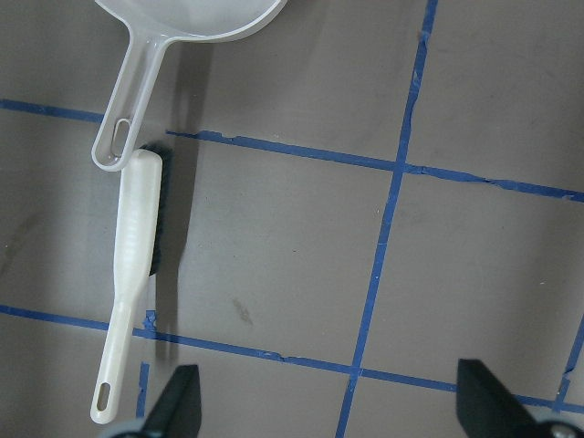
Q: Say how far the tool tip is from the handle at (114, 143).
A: About 30.3cm.
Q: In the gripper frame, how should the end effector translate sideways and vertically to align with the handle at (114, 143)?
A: 17.2cm to the left, 10.0cm up.
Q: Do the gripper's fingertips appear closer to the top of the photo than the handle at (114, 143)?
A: No.
